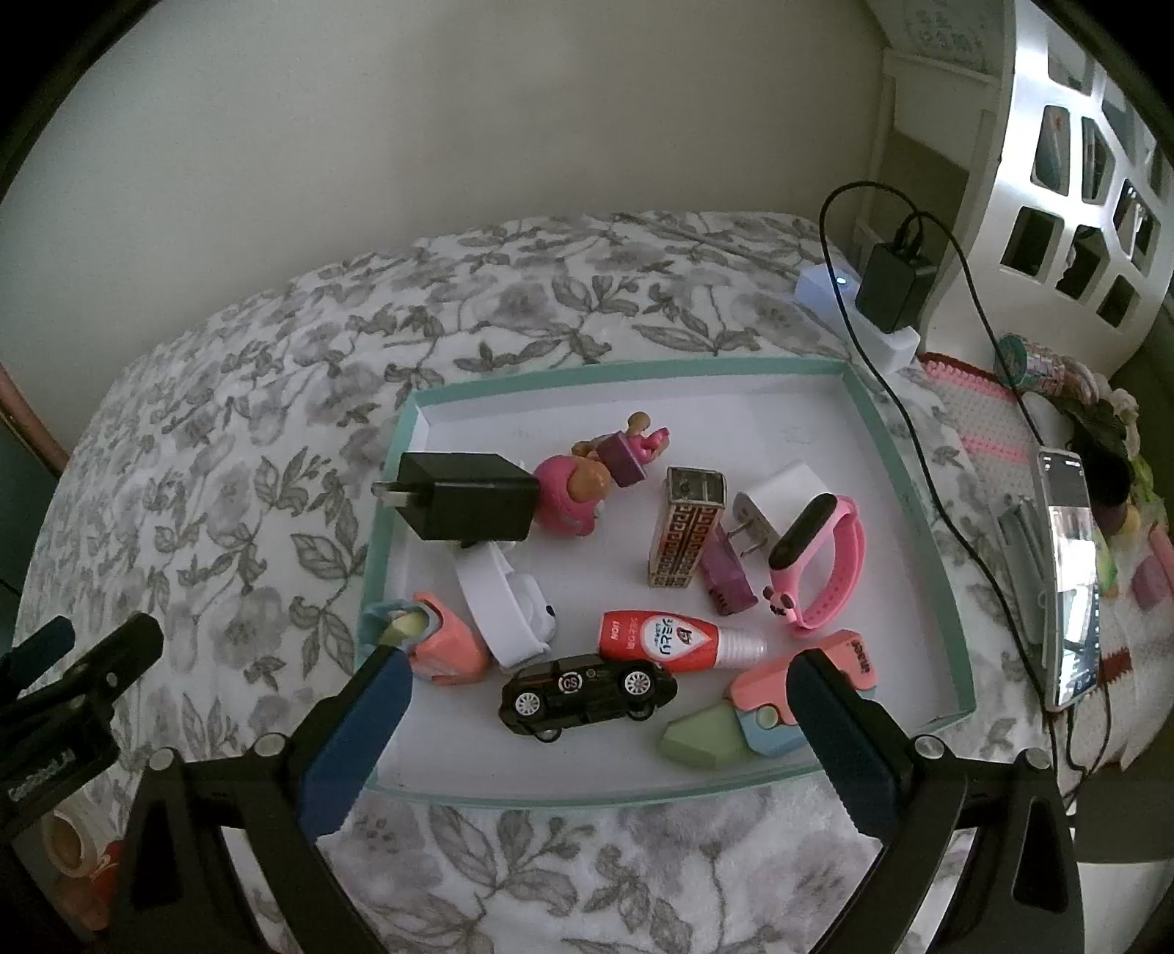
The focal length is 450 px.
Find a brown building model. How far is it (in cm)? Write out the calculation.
Location: (685, 536)
Edges: (656, 523), (711, 534)
Size in the image = sqrt((711 - 656)^2 + (534 - 523)^2) = 56 px
Real size ≈ 2.1 cm
Distance = focal length * real size / size in the image = 450 * 2.1 / 56 = 16.9 cm
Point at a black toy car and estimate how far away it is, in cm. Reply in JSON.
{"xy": [588, 687], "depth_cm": 17.0}
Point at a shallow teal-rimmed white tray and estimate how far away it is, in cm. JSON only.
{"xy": [910, 514], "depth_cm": 20.8}
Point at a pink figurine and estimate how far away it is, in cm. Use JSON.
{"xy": [572, 491], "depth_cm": 20.8}
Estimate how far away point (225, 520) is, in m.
0.268
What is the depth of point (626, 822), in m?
0.167
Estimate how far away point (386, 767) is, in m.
0.181
